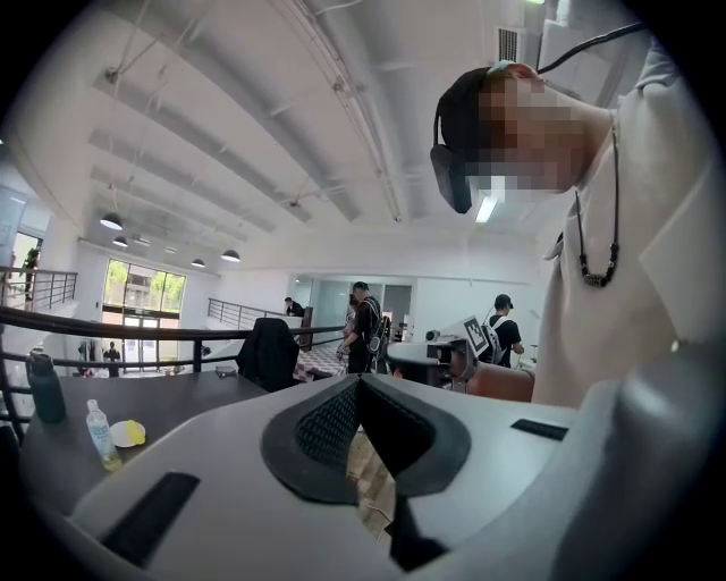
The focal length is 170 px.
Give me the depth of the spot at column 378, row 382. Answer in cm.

9.6 cm

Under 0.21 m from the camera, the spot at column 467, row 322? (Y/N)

N

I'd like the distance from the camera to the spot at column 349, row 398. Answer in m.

0.092 m

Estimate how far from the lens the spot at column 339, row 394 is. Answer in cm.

8.4 cm

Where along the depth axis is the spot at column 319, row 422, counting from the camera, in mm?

67 mm

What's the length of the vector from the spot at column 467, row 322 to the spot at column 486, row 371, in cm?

10.2 cm

